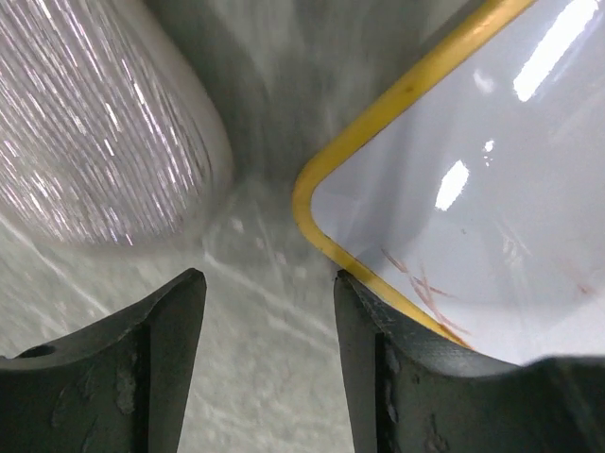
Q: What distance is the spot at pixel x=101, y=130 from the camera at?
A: 4.1 inches
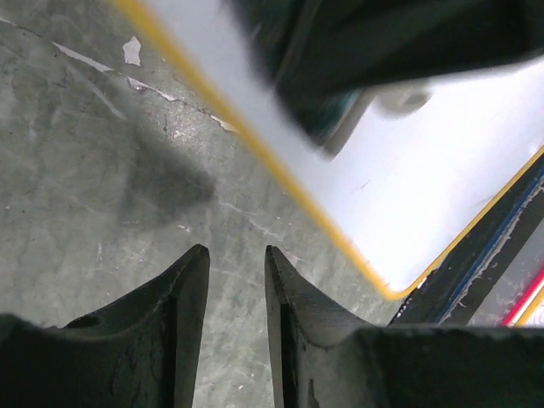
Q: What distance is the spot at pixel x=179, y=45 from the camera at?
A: 5.1 inches
